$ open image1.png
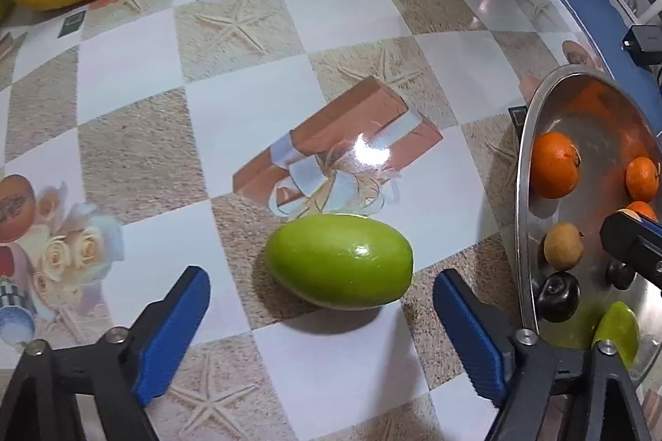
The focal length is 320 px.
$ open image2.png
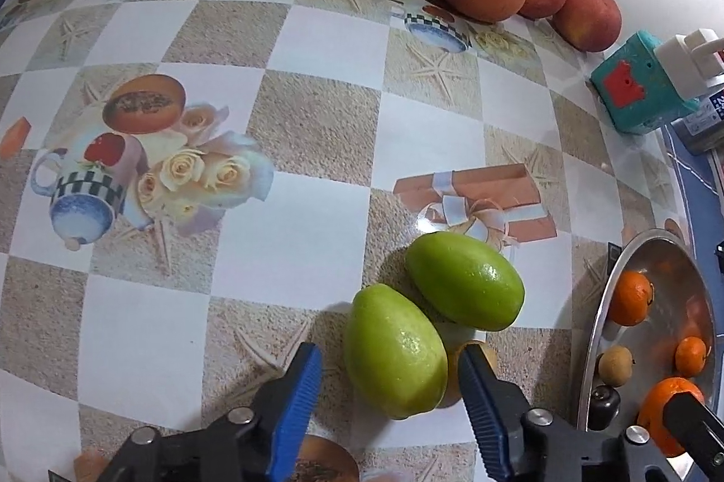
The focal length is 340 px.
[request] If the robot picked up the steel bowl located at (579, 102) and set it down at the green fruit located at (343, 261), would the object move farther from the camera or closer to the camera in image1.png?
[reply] closer
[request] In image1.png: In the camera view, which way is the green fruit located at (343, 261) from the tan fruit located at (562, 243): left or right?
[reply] left
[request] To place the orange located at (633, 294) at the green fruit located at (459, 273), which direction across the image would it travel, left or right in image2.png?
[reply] left
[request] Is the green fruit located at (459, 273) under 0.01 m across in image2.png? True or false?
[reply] false
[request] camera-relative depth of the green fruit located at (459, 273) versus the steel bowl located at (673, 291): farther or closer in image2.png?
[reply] closer
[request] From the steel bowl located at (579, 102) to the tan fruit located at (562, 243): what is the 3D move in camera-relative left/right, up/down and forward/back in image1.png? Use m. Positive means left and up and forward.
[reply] [0.054, -0.088, -0.033]
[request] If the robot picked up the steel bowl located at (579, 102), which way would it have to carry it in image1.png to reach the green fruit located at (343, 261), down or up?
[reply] down
